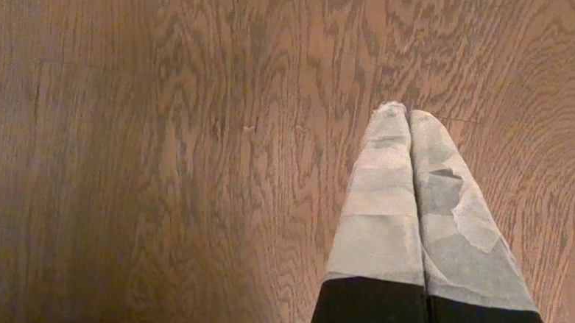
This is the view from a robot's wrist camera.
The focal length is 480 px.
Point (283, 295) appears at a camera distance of 0.570 m.
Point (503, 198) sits 0.525 m from the camera.
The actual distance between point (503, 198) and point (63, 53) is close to 0.529 m.
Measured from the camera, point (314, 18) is 0.530 m away.
